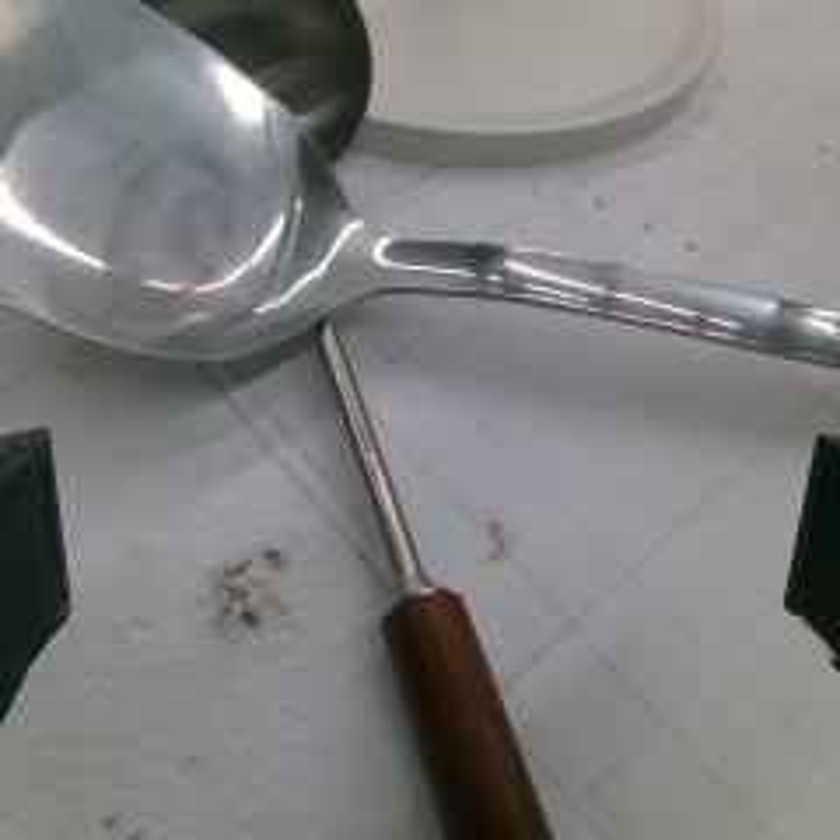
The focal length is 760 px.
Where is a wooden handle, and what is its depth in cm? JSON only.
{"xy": [477, 771], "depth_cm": 12.8}
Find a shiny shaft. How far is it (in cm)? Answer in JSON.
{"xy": [414, 579], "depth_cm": 15.4}
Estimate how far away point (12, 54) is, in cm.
16.2
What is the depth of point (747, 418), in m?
0.193
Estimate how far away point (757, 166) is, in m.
0.252
